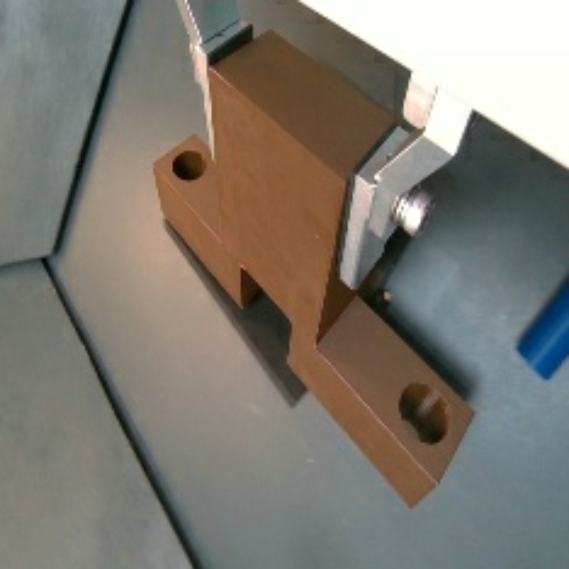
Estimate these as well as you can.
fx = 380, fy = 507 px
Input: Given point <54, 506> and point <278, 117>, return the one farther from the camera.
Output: The farther one is point <54, 506>.
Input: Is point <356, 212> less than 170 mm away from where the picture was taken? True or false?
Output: true
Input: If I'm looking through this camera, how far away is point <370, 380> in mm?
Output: Depth: 158 mm.
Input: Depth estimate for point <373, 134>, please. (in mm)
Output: That's 117 mm.
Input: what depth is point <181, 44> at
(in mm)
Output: About 277 mm from the camera.
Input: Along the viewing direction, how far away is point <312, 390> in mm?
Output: Point <312, 390> sits about 182 mm away.
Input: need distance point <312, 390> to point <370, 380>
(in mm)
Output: approx 34 mm
